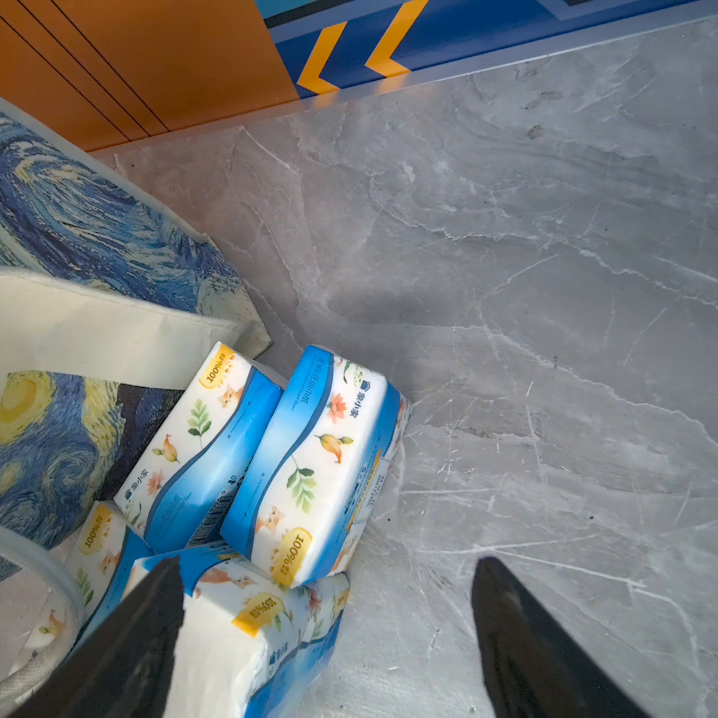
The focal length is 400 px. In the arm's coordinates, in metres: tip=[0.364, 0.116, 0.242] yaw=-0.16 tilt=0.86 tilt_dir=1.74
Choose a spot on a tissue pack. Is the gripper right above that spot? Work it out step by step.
Tissue pack: pixel (318, 469)
Where the gripper would land: (439, 528)
Offset right in the image ~ -0.059 m
Offset up in the image ~ 0.034 m
Image right, in the arm's axes = (cos(yaw), sin(yaw)) = (cos(-0.16), sin(-0.16)) = (0.987, -0.159)
Image up, in the arm's axes = (-sin(yaw), cos(yaw)) = (0.159, 0.987)
Move = offset right * image right + offset up * image up = -0.059 * (0.987, -0.159) + 0.034 * (0.159, 0.987) = (-0.053, 0.043) m
New position = tip + move = (0.364, 0.116) + (-0.053, 0.043) = (0.311, 0.159) m
Length of the move = sqrt((-0.053)**2 + 0.043**2) = 0.068 m
Lined up (within 0.02 m)? 0.068 >= 0.02, so no
